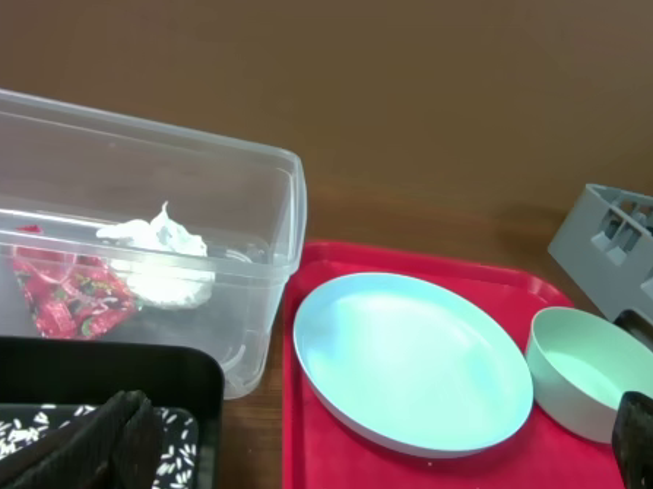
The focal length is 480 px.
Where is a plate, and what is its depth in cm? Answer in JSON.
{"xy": [414, 365], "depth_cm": 36.8}
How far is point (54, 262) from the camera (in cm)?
22.7
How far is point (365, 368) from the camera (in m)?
0.35
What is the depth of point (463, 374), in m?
0.37
